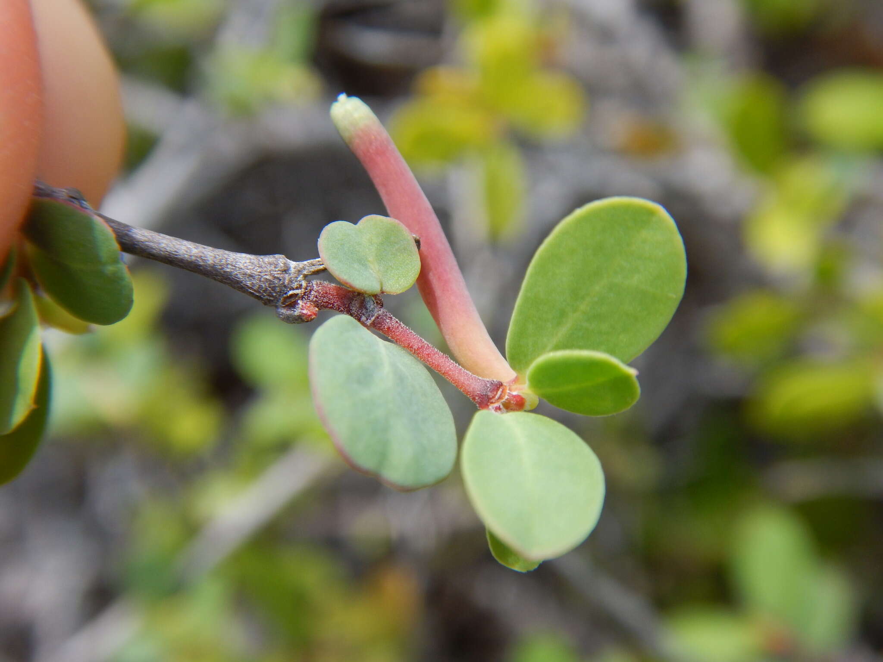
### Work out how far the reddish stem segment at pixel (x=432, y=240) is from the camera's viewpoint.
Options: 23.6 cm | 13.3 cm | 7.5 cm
7.5 cm

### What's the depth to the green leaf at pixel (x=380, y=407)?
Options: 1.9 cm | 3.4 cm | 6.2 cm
6.2 cm

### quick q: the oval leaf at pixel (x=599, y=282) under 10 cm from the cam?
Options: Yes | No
Yes

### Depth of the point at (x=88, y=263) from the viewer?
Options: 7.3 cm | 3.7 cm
7.3 cm

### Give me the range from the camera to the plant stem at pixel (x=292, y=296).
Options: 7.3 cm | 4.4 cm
7.3 cm

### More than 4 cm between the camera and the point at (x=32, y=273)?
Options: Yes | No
Yes

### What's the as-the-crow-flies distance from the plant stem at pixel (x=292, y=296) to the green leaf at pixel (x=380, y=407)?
1.5 cm

